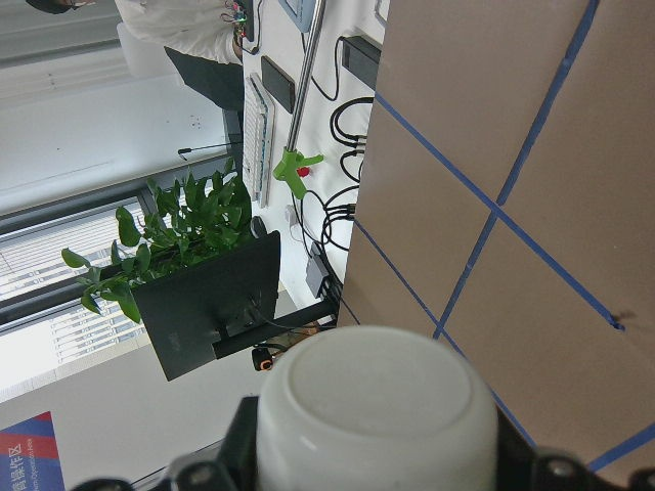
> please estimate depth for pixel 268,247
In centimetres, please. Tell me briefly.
The depth of pixel 268,247 is 102.2 centimetres.
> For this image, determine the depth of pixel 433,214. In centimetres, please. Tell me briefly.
The camera is separated from pixel 433,214 by 61.1 centimetres.
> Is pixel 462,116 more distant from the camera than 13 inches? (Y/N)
Y
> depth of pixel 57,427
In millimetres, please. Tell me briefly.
From where the picture was taken, pixel 57,427 is about 2325 millimetres away.
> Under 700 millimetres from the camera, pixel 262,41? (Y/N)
N
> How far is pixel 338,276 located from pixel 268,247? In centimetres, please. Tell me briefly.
distance from pixel 338,276 to pixel 268,247 is roughly 19.0 centimetres
